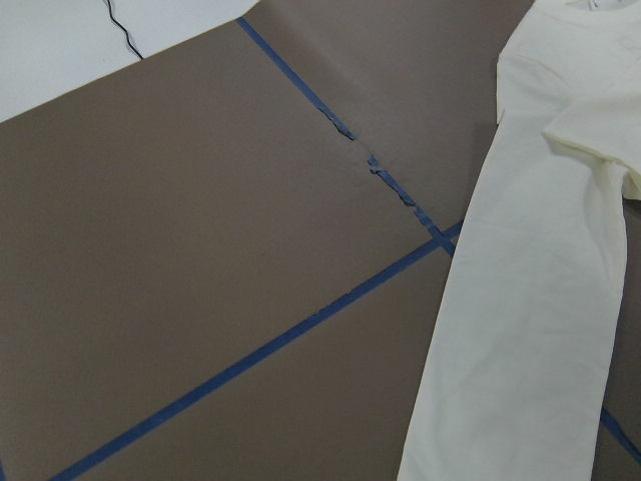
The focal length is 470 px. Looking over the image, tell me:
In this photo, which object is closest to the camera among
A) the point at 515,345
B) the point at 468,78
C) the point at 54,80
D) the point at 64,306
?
the point at 515,345

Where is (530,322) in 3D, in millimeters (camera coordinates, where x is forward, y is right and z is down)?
(384, 172, 65)

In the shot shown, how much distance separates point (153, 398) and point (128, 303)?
0.090 m

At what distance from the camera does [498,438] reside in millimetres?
341

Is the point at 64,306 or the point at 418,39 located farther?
the point at 418,39

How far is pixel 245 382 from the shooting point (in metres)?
0.374

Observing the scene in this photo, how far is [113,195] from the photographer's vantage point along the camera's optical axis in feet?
1.545

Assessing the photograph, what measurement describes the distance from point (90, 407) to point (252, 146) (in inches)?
11.22

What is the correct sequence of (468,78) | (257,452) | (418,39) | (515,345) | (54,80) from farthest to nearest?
(54,80)
(418,39)
(468,78)
(515,345)
(257,452)

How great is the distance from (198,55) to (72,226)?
257mm

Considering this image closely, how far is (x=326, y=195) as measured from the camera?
0.457m

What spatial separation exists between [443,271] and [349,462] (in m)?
0.176

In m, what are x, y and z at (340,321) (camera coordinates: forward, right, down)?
(0.395, 0.016, 0.066)

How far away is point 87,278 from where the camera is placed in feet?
1.402

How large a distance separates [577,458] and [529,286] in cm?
13.5

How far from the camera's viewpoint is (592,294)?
39.2 centimetres

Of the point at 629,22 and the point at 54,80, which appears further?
the point at 54,80

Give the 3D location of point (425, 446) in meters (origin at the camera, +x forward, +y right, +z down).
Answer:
(0.343, 0.077, 0.150)

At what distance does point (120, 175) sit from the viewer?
48.3cm

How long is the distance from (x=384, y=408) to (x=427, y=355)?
0.181 ft

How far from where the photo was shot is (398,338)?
385mm

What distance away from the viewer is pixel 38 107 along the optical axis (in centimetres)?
53.7

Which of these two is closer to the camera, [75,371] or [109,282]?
[75,371]
